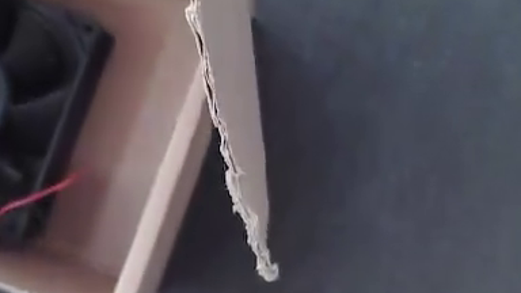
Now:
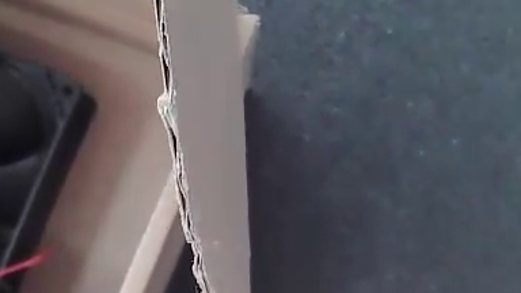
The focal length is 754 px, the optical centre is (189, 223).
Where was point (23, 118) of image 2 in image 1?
[46, 55]
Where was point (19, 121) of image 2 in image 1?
[43, 58]
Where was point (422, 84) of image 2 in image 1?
[414, 3]
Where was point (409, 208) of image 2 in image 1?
[409, 117]
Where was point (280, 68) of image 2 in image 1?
out of view
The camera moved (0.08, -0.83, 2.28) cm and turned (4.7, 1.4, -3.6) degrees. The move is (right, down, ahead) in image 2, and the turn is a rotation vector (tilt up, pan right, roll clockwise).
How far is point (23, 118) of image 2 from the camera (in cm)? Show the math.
Match in image 1: (46, 55)
Lens distortion: too large to triangulate
Depth: about 28.0 cm
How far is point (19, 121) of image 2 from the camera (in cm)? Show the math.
Match in image 1: (43, 58)
Lens distortion: too large to triangulate
Depth: about 28.0 cm
